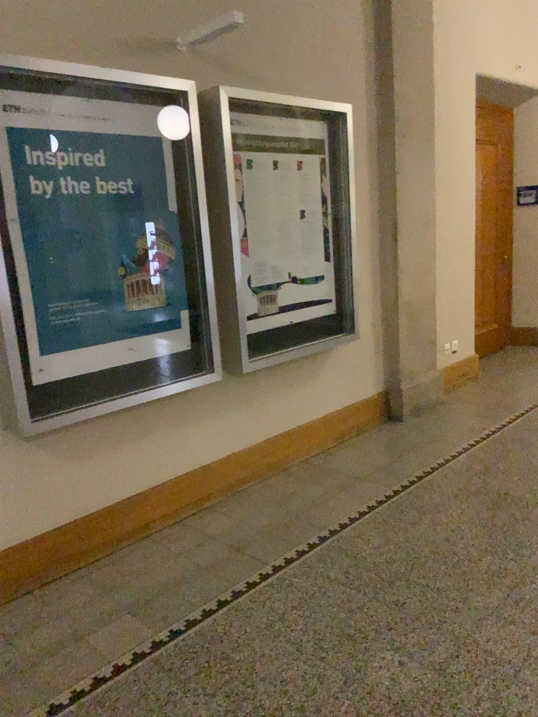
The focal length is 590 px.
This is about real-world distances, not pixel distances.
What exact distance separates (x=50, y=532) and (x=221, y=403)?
3.75 feet

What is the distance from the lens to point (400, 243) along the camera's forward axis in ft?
14.1

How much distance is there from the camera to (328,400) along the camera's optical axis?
408 cm

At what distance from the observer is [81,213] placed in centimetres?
260

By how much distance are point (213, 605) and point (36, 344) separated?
4.24 feet

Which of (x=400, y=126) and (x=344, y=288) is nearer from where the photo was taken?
(x=344, y=288)

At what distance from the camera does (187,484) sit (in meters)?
3.23

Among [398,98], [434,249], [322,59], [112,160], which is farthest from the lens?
[434,249]

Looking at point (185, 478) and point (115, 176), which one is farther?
point (185, 478)

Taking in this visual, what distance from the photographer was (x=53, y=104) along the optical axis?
2475mm

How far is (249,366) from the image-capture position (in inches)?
132

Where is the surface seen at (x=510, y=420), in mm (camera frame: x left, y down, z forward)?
(-1735, 498, 4246)

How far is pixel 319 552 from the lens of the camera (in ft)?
8.98

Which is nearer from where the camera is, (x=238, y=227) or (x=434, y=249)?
(x=238, y=227)

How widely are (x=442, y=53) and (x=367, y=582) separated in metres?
4.11

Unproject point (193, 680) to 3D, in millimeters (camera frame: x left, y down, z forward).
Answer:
(249, 1106, 1986)

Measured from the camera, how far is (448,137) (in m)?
4.91

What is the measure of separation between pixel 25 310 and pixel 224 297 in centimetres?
108

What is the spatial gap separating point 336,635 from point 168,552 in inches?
38.7

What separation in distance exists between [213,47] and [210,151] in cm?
57

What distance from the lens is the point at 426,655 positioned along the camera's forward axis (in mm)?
2039

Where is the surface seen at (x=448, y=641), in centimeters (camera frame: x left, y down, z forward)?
(-64, 103, 210)

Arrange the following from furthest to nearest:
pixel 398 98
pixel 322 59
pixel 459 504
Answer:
pixel 398 98 > pixel 322 59 > pixel 459 504
